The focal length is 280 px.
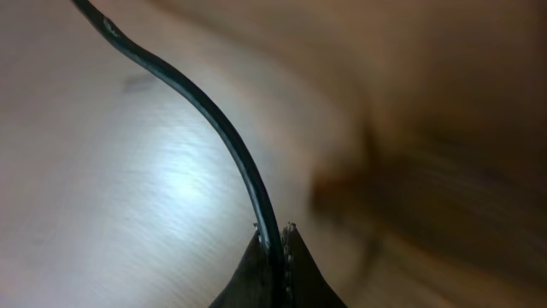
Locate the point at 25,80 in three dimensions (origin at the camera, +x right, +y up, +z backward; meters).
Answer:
(-0.117, 0.034, -0.131)

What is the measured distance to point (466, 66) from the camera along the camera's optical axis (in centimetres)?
9.3

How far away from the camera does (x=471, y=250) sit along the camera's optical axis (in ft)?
0.359

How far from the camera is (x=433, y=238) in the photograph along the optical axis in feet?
0.365

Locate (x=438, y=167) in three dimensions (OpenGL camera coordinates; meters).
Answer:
(0.063, -0.005, -0.104)

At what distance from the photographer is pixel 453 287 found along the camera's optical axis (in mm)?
115

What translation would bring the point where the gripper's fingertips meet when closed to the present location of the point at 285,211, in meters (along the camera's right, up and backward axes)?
(0.006, 0.009, -0.027)

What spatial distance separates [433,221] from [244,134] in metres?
0.084

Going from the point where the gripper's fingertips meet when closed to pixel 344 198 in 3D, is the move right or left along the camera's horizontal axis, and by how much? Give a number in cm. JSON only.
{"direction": "right", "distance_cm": 3.0}

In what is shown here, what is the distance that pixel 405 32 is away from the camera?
9.4 cm

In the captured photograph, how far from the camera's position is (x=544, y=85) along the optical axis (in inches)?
3.54

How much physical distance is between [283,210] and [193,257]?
0.055 metres

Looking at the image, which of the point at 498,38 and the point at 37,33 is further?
the point at 37,33

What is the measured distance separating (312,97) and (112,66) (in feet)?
0.288

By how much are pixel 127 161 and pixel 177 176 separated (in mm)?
26

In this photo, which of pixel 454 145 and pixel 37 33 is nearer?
pixel 454 145

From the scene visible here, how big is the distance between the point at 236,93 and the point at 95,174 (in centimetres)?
8.6

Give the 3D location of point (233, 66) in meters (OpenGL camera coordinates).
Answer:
(-0.015, 0.034, -0.109)

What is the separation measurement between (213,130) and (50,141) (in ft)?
0.290

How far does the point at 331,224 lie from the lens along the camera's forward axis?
11.9 centimetres

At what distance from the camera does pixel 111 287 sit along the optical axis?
0.157 m

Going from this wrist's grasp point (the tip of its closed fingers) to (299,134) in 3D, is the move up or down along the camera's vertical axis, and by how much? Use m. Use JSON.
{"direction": "up", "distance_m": 0.042}

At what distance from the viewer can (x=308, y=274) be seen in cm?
6.4

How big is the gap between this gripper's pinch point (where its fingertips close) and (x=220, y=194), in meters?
0.042

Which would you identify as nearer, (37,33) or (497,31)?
(497,31)
